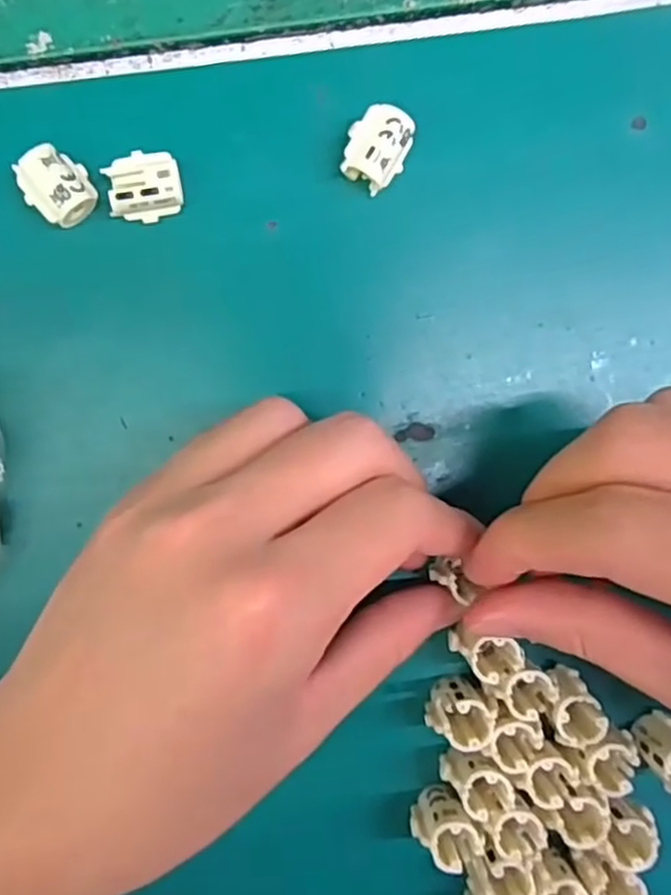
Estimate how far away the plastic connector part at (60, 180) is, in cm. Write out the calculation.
Opposite edges: (21, 156), (89, 215)
Actual size: about 2.8 cm
Size in pixels = sqrt((89 - 21)^2 + (215 - 156)^2) = 90 px
Focal length: about 710 px
Distance = focal length * actual size / size in pixels = 710 * 2.8 / 90 = 22.1 cm
